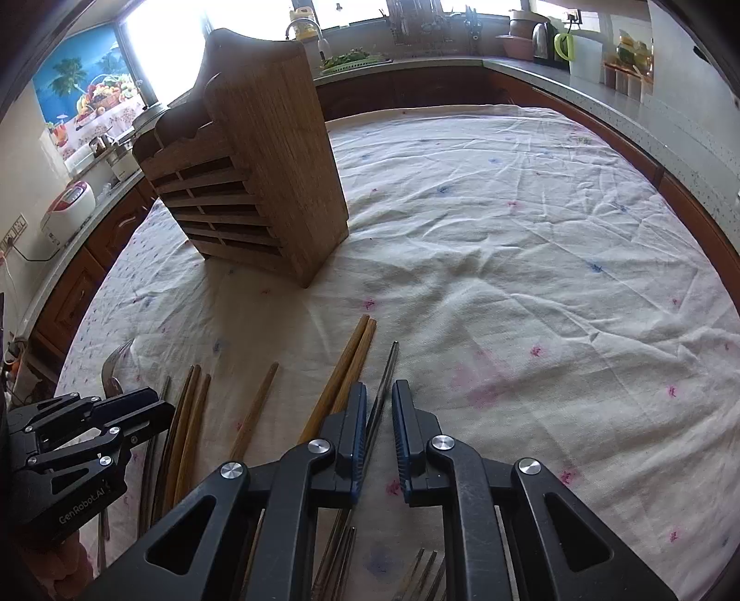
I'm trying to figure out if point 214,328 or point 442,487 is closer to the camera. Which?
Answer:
Point 442,487 sits closer.
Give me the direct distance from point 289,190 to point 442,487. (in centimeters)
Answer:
Roughly 15.1 cm in a straight line.
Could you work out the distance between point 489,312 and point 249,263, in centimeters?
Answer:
Roughly 16.7 cm in a straight line.
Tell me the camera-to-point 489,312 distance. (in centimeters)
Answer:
The camera is 14.0 cm from point 489,312.
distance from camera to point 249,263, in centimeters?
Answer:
Maybe 19.6 cm.
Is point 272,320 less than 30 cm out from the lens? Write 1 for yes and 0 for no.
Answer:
1
